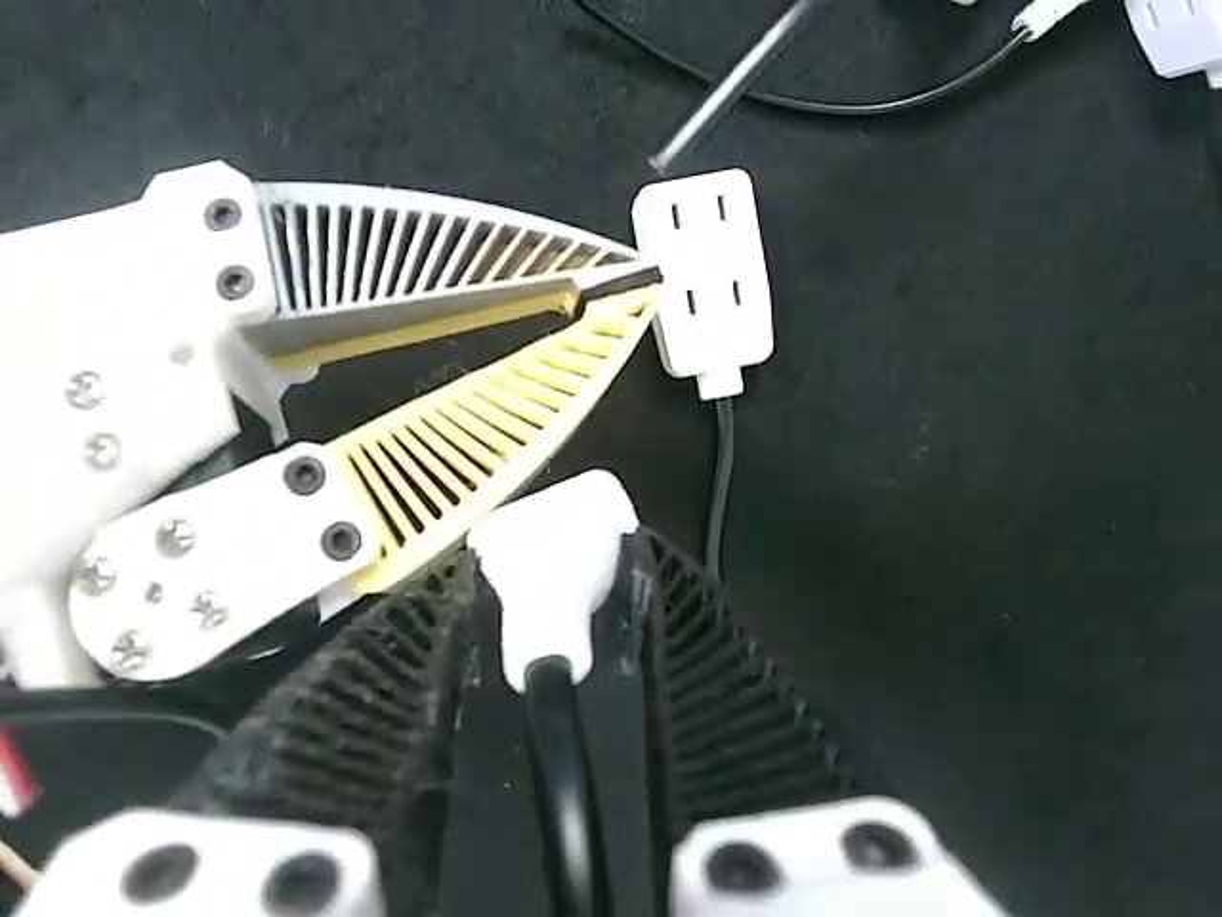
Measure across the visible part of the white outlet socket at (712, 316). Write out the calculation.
Real size ≈ 5.5 cm
Opposite edges: (688, 178), (726, 396)
Apparent size = sqrt((726 - 688)^2 + (396 - 178)^2) = 221 px
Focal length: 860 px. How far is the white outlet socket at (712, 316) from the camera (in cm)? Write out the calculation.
Distance = focal length * real size / apparent size = 860 * 5.5 / 221 = 21.4 cm
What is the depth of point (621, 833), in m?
0.253
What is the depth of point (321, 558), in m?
0.112
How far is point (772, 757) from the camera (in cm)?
8.9
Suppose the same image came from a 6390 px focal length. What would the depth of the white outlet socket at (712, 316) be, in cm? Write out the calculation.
Distance = focal length * real size / apparent size = 6390 * 5.5 / 221 = 159.0 cm
